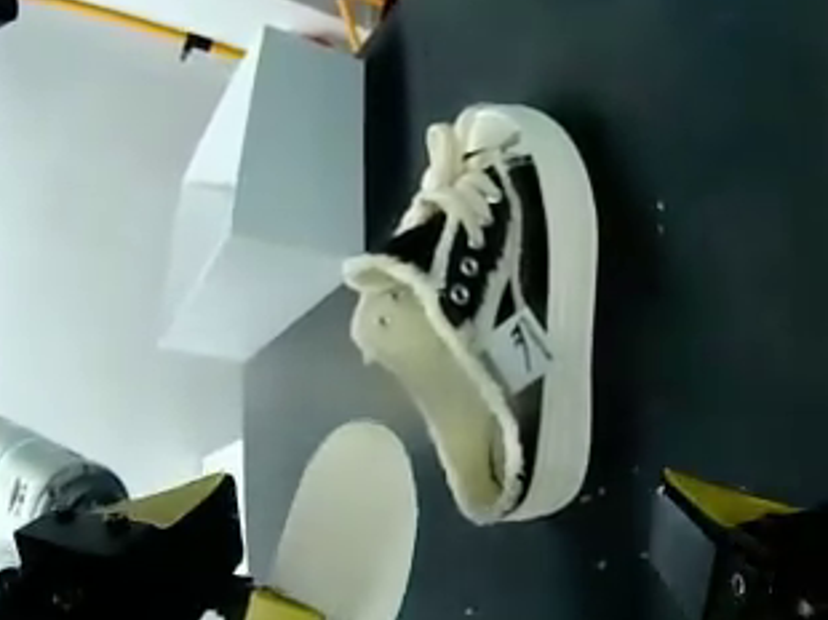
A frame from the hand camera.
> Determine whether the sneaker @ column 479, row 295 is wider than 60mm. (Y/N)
Y.
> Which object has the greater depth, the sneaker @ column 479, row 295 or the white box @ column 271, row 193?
white box
